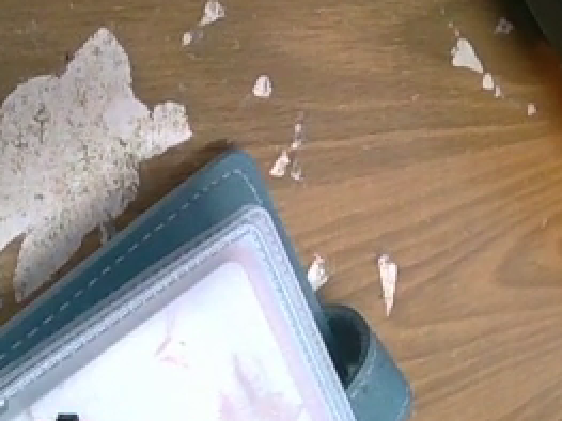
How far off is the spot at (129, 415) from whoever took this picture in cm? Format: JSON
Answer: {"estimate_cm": 13}
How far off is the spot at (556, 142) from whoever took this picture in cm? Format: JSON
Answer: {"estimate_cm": 24}
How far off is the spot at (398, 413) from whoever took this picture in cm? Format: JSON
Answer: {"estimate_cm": 18}
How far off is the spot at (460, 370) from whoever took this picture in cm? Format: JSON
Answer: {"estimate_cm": 22}
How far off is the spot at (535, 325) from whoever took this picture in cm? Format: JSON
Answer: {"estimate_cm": 24}
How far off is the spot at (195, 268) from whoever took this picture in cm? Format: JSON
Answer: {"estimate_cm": 13}
